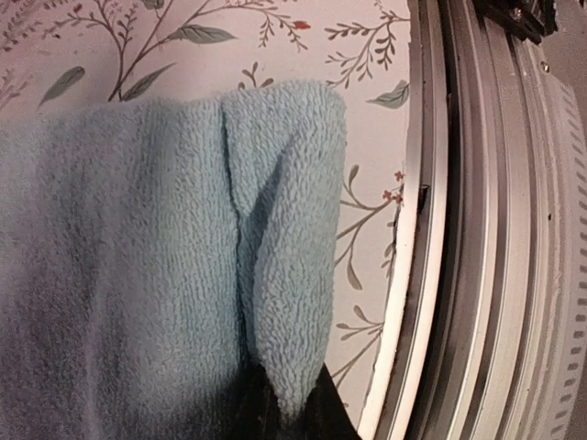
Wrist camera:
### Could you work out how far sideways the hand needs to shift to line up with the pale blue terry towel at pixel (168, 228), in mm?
36 millimeters left, more or less.

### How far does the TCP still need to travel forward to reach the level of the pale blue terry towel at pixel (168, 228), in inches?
Around 0.5 inches to go.

